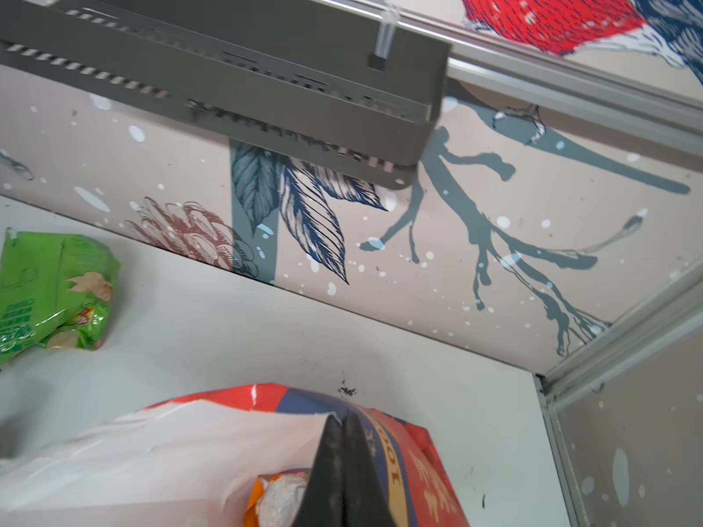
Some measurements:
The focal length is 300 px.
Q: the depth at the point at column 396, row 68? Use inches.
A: ~11.2in
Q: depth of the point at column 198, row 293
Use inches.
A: ~20.3in
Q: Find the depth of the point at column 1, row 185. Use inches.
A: ~22.0in
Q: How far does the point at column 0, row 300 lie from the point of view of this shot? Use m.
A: ~0.368m
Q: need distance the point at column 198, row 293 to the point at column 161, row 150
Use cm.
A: ~22.7cm
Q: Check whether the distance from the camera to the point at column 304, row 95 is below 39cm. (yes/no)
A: yes
